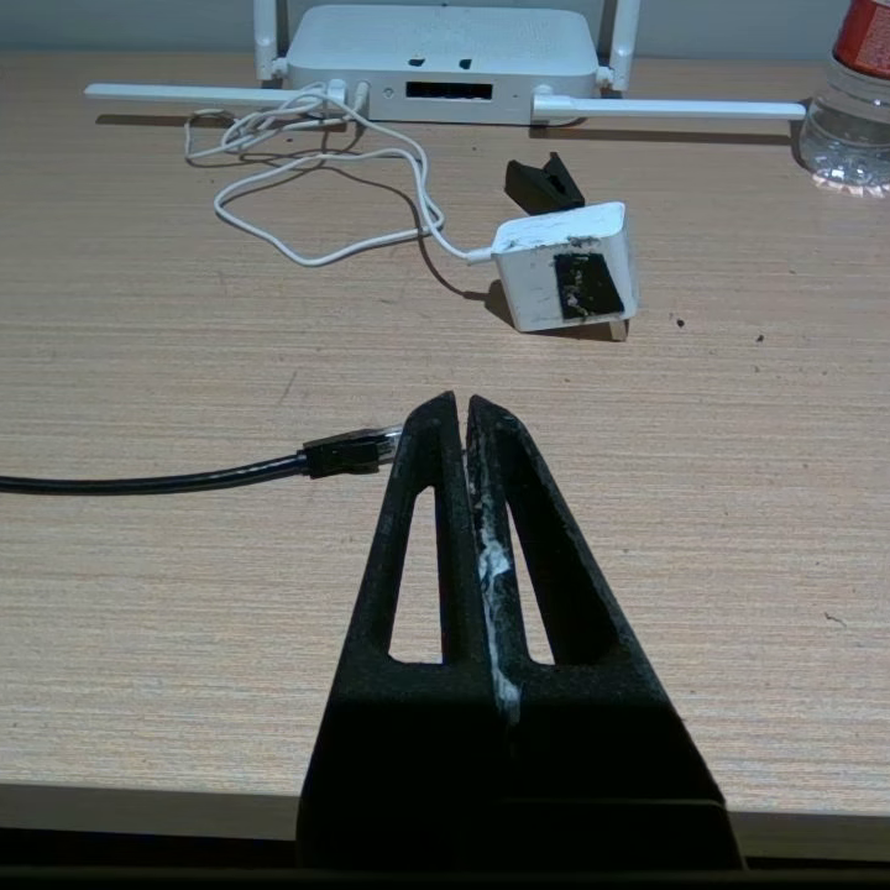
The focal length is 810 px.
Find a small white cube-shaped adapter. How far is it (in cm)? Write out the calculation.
Location: (559, 251)
Opposite edges: (500, 279), (631, 258)
Apparent size = sqrt((631 - 500)^2 + (279 - 258)^2) = 133 px
Physical size: about 5.9 cm
Depth = focal length * physical size / apparent size = 810 * 5.9 / 133 = 35.9 cm
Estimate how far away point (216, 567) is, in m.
0.290
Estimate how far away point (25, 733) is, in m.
0.246
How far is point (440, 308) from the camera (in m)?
0.416
